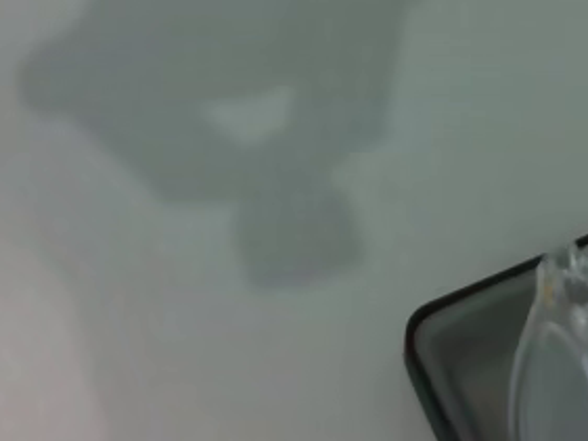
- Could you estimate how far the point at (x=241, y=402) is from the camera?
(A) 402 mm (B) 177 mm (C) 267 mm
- (C)
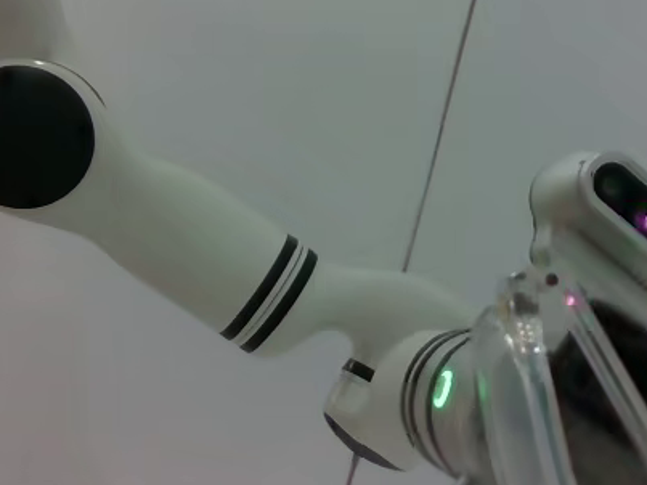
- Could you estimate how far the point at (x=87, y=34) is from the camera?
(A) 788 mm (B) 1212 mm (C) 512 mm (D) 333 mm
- (A)
